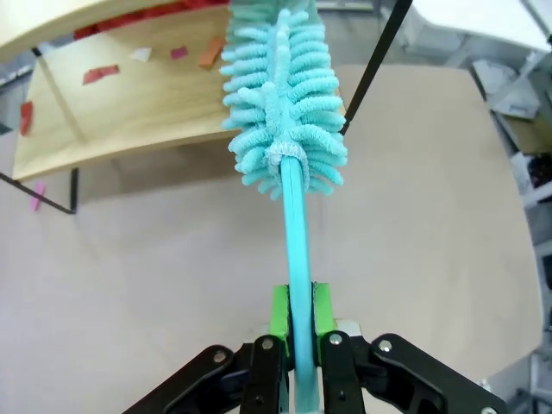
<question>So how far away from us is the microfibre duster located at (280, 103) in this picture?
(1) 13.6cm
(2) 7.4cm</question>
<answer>(1)</answer>
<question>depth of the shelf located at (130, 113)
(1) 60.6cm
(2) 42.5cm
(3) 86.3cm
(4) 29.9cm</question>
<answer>(4)</answer>
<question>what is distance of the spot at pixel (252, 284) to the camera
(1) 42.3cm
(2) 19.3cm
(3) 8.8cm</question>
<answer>(1)</answer>
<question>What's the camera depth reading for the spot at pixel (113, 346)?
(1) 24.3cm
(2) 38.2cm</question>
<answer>(2)</answer>
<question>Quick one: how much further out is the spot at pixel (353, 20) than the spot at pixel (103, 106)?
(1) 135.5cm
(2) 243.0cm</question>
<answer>(1)</answer>
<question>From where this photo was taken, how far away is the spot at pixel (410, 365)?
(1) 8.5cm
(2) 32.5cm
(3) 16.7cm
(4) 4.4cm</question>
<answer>(1)</answer>
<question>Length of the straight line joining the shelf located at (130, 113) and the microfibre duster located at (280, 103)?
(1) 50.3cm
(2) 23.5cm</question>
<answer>(2)</answer>
